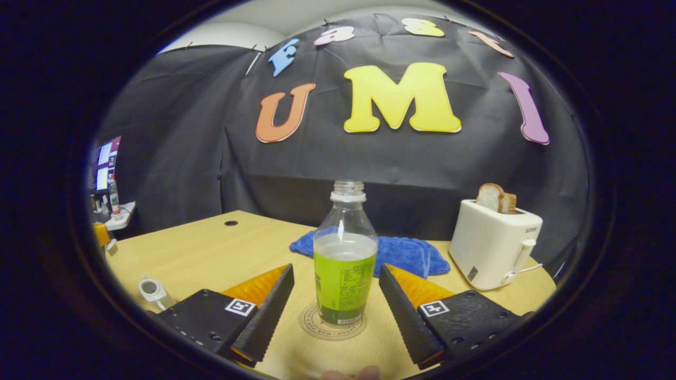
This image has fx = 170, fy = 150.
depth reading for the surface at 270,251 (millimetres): 380
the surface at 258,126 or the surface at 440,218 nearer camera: surface at 440,218
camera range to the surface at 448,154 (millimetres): 371
